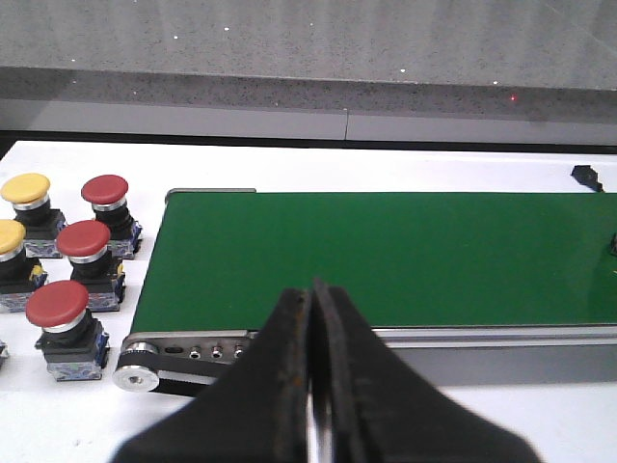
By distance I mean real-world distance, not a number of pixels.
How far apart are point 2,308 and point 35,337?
1.66 inches

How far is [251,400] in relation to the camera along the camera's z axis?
0.219ft

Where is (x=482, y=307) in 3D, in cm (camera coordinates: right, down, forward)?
(12.1, 6.8, 33.2)

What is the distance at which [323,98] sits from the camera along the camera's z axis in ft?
1.845

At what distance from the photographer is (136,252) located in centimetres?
45.5

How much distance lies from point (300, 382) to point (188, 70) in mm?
526

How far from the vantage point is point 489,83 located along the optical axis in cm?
56.1

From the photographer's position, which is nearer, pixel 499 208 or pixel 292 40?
pixel 499 208

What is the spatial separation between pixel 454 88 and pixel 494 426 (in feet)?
1.791

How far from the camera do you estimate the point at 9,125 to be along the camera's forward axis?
0.592 meters

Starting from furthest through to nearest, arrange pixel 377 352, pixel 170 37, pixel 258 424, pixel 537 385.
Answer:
pixel 170 37, pixel 537 385, pixel 377 352, pixel 258 424

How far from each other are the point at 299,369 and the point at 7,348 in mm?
379

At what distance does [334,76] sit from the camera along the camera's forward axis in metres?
0.553

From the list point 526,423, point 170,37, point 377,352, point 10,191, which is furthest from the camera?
point 170,37

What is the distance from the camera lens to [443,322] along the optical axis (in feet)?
1.055

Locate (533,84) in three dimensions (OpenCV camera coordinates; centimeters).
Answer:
(26.5, -14.9, 56.5)

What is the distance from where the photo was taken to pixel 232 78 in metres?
0.547

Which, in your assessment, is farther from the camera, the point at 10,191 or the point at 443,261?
the point at 10,191

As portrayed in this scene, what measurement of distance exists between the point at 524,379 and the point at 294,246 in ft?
0.674

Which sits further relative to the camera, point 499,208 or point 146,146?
point 146,146

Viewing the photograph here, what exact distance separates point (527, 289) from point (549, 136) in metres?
0.350

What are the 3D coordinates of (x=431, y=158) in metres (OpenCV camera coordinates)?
(0.155, -0.065, 0.602)

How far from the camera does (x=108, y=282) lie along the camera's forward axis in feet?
1.248
